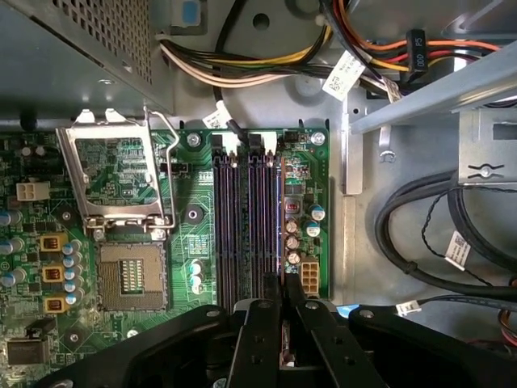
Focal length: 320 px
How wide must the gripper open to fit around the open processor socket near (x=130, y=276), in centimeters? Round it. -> 4
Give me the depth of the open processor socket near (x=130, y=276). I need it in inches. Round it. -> 7
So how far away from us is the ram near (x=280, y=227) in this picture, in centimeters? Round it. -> 18
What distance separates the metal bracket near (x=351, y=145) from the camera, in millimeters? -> 192
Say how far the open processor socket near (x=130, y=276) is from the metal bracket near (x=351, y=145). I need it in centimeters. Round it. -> 15
